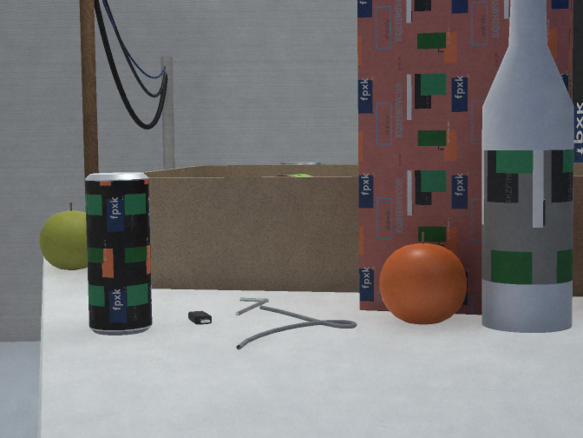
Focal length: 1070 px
Find the distance between the hex key at (253, 306) and the camera. No need to be exact. Say it as you would aloud.
Answer: One hundred two centimetres.
i need the depth for the can at (118, 253)
No need to be exact. Say it as you would aloud.
Answer: Eighty-eight centimetres.
Would the spot at pixel (175, 238) be farther from the viewpoint than the plug at (199, 317)? Write 1 for yes and 0 for no.
Answer: 1
what is distance of the spot at pixel (501, 277) to the camera
No need to be exact. Say it as you would aloud.
Answer: Eighty-nine centimetres.
Estimate the camera's range to the spot at pixel (345, 254). No need to be exact. Say it as you would aloud.
Answer: One hundred eleven centimetres.
Tell me the distance from the camera to the spot at pixel (339, 257). No need to be exact. Say it as you would aloud.
Answer: One hundred eleven centimetres.
